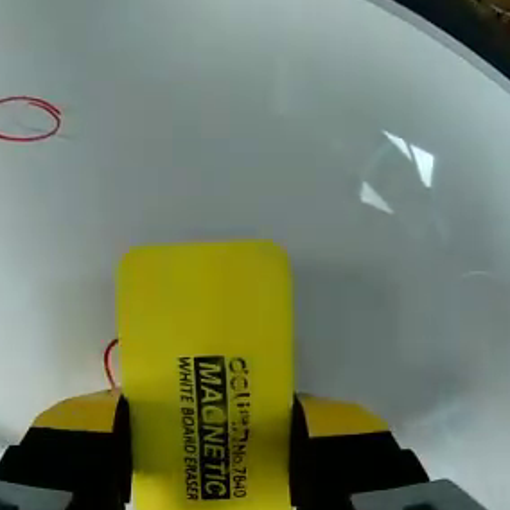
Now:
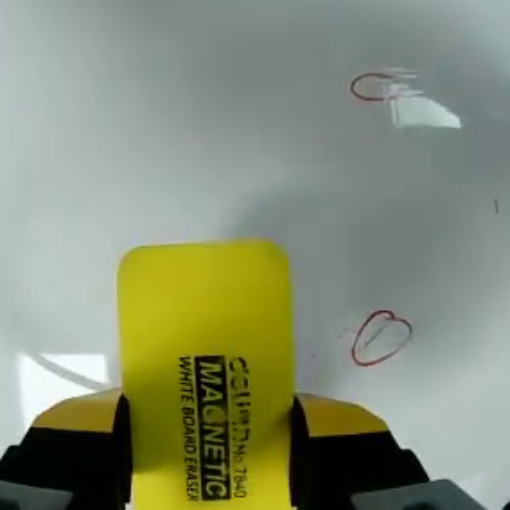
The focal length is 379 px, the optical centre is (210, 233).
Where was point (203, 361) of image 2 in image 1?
moved
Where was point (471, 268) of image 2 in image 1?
hidden
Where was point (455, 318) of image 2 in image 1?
out of view
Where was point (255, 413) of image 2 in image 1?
moved
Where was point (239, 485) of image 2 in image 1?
moved
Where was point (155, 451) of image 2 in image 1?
moved
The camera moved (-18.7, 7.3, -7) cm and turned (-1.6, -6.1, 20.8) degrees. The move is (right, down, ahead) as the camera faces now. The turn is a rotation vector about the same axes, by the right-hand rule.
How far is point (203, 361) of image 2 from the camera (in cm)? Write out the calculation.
Match in image 1: it moved, so can't triangulate
Estimated depth ≈ 9.3 cm
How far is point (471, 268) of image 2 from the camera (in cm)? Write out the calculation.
Match in image 1: hidden, so can't triangulate
Estimated depth ≈ 19.6 cm
